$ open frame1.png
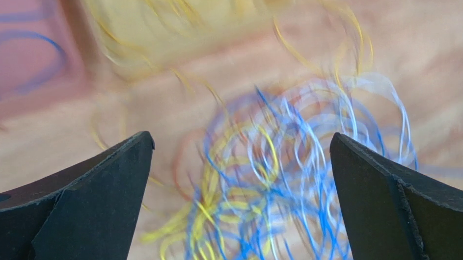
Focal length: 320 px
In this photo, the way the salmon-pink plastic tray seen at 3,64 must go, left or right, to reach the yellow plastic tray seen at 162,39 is right.
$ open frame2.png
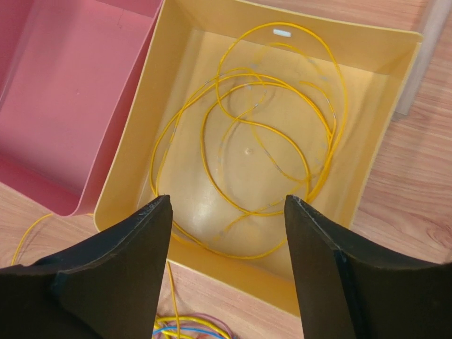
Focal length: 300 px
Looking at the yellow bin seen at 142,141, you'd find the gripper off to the right in this shot.
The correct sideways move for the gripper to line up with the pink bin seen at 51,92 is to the left.
